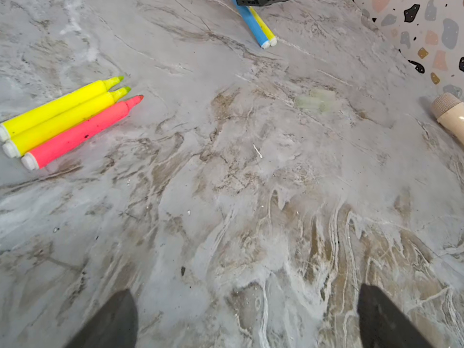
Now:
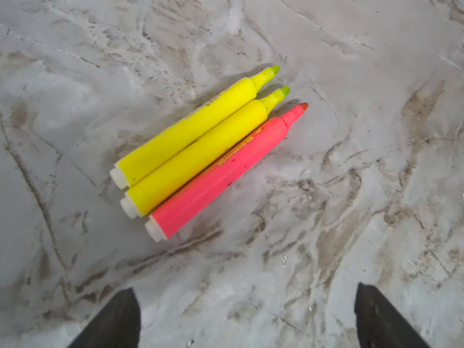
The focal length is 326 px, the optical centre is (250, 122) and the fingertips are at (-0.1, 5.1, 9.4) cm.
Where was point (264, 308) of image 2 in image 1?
[113, 208]
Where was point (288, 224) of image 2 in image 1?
[131, 162]
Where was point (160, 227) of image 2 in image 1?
[35, 160]
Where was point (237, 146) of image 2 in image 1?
[93, 117]
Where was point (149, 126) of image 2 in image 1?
[26, 109]
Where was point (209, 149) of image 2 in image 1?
[72, 118]
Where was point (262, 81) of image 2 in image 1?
[111, 83]
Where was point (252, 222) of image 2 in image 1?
[104, 161]
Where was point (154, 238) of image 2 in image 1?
[29, 168]
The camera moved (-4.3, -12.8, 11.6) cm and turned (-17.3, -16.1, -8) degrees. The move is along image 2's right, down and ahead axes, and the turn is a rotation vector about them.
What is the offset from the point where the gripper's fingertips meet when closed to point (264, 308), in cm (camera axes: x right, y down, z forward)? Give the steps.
Match in image 1: (113, 208)
Lens distortion: small
Corrected for the turn = (113, 208) rotated by (17.3, 16.1, 8) degrees = (211, 93)
Shift in y = 93 - 308 = -215 px
Pixels from centre = 93 - 122 = -29 px
Depth = (focal length * move down - pixels from centre * move ahead) / shift = (326 * (-12.8) - (-29) * 11.6) / (-215) = (-4172.8 - (-336.4)) / (-215) = -3836.4 / (-215) = 17.8 cm
Right of the camera: about 0.8 cm
Down from the camera: about 9.5 cm
From the fingertips = (right, down, depth) - fingertips = (0.8, 9.5, 17.8) - (-0.1, 5.1, 9.4) = (0.9, 4.4, 8.4) cm
Between the fingers? no
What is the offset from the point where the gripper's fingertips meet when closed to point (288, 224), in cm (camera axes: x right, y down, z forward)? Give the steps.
Match in image 1: (131, 162)
Lens distortion: small
Corrected for the turn = (131, 162) rotated by (17.3, 16.1, 8) degrees = (229, 53)
Shift in y = 53 - 224 = -171 px
Pixels from centre = 53 - 122 = -69 px
Depth = (focal length * move down - pixels from centre * move ahead) / shift = (326 * (-12.8) - (-69) * 11.6) / (-171) = (-4172.8 - (-800.4)) / (-171) = -3372.4 / (-171) = 19.7 cm
Right of the camera: about 2.3 cm
Down from the camera: about 5.7 cm
From the fingertips = (right, down, depth) - fingertips = (2.3, 5.7, 19.7) - (-0.1, 5.1, 9.4) = (2.4, 0.6, 10.3) cm
Between the fingers? no
